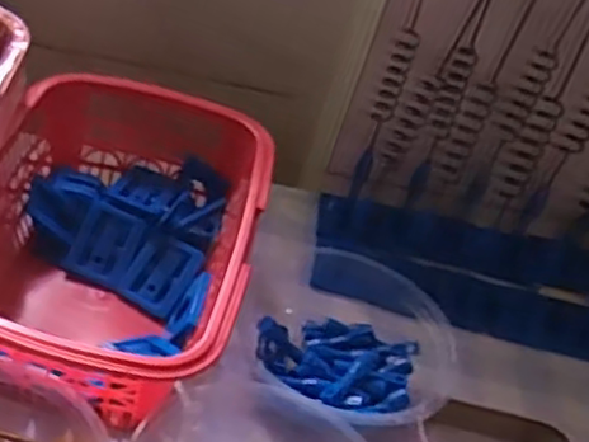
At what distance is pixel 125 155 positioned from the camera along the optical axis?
1.691ft

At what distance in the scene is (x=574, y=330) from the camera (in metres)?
0.523

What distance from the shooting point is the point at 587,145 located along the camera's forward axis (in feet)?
1.733

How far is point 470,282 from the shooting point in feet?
1.735

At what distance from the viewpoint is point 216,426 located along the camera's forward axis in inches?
16.40

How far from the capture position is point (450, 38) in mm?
488

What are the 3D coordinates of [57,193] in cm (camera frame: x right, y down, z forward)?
(-14.0, -1.6, 46.8)

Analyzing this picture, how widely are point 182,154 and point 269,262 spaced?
0.087m

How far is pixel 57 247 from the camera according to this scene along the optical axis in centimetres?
48.0

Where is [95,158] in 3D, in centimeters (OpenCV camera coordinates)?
(-12.8, -4.0, 51.4)

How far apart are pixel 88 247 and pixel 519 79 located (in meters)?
0.265

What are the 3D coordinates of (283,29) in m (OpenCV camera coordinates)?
(-0.015, -0.139, 0.637)

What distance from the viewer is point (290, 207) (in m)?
0.568

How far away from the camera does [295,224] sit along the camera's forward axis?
55.6 centimetres

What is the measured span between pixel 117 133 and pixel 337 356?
0.192 m
